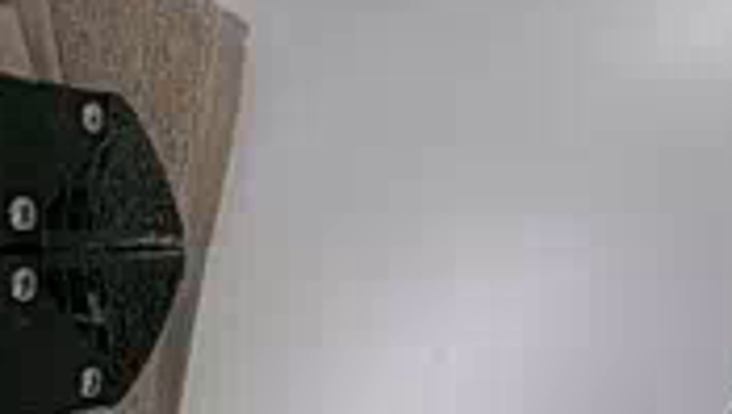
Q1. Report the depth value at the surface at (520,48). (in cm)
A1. 36.6 cm

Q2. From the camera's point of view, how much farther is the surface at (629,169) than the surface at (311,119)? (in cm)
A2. 11.9 cm

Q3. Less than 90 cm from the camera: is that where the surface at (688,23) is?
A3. Yes

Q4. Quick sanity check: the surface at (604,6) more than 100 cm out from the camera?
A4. No

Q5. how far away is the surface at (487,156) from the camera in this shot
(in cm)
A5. 35.1 cm

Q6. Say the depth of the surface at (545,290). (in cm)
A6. 37.1 cm

